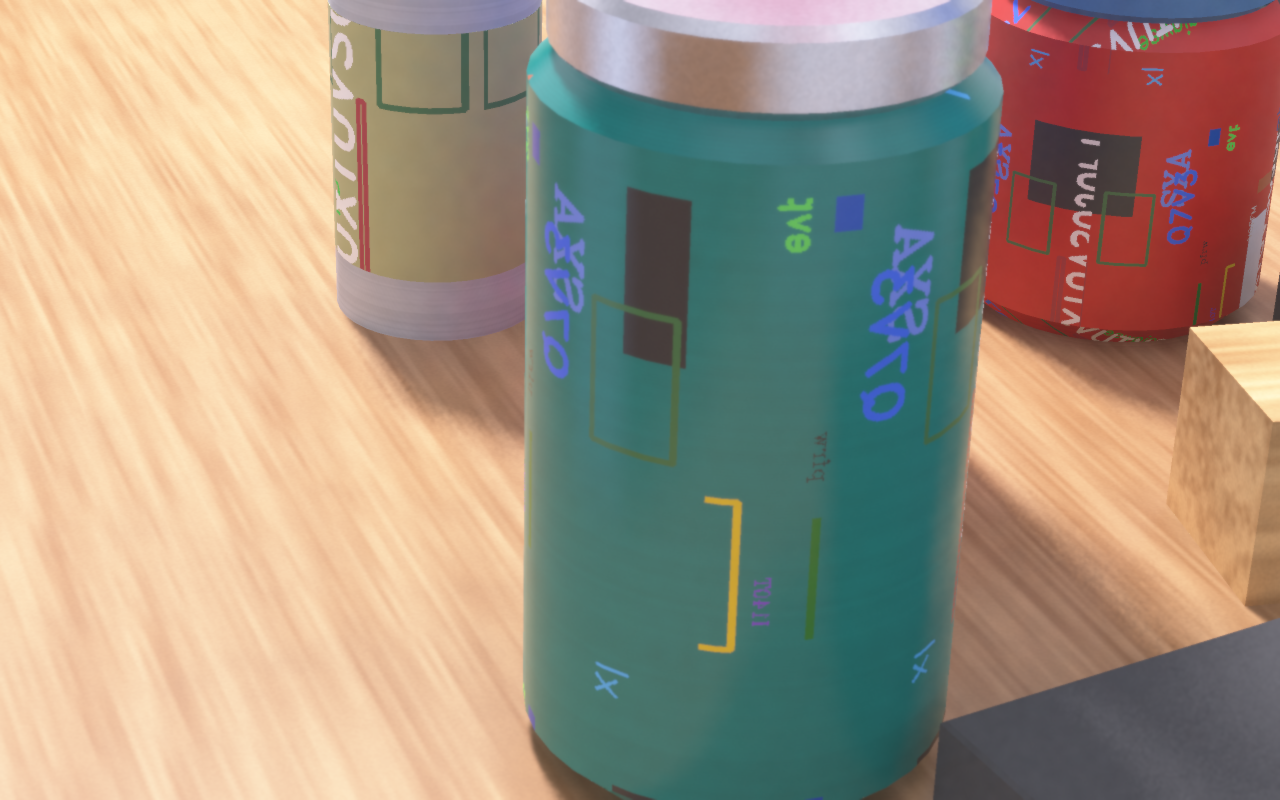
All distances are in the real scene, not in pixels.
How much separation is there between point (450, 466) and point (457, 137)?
0.079 metres

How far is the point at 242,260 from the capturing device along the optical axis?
65.9 centimetres

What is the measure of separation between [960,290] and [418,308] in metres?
0.220

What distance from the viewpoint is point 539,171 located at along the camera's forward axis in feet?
1.389

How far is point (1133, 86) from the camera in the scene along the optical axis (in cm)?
59.5

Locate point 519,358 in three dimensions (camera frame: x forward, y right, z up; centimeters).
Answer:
(61.6, -2.8, 1.0)

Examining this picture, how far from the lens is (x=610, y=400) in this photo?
0.424 meters

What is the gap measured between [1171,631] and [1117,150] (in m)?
0.132

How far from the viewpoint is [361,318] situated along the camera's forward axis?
62.8 centimetres

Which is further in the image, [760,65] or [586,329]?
[586,329]

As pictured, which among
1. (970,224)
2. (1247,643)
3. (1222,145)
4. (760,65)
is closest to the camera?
(760,65)

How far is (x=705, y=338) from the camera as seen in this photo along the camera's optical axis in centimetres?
41.1

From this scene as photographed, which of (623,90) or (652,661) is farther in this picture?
(652,661)

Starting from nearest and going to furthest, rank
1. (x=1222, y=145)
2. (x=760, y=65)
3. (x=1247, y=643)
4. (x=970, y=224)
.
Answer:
1. (x=760, y=65)
2. (x=970, y=224)
3. (x=1247, y=643)
4. (x=1222, y=145)

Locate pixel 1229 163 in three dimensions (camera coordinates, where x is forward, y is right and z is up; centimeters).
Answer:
(61.0, 13.5, 5.4)

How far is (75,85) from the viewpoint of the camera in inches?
29.98

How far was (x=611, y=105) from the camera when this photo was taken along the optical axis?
40.7 centimetres

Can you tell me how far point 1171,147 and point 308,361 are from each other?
20.2cm

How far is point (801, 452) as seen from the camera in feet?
1.377

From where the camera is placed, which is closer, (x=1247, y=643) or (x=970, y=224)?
(x=970, y=224)

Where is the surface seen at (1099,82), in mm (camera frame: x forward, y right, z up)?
(597, 103, 71)

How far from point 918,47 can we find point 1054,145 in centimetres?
21.6

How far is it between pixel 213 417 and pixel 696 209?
8.41 inches
